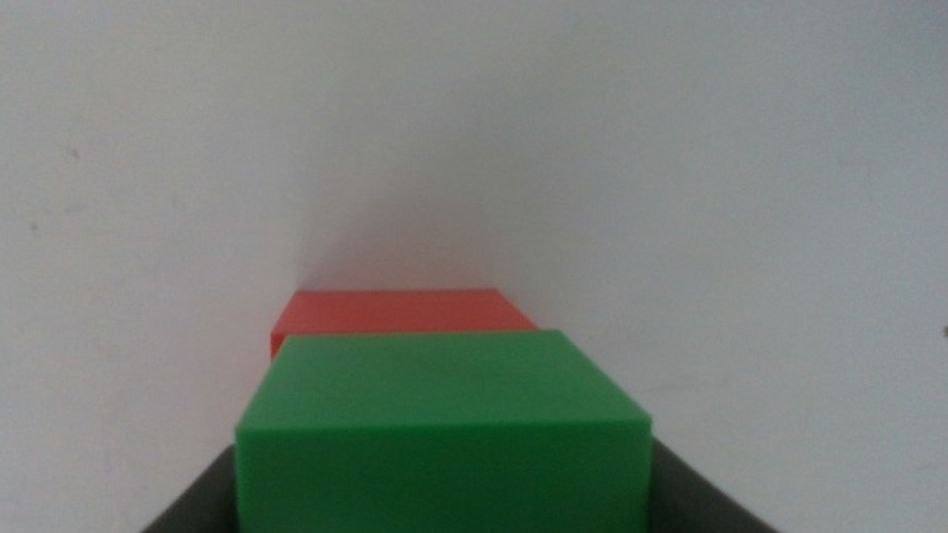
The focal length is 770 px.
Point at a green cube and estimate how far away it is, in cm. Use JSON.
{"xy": [446, 447], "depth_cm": 8.8}
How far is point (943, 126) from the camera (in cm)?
19.0
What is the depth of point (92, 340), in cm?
17.7
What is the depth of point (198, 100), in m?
0.171
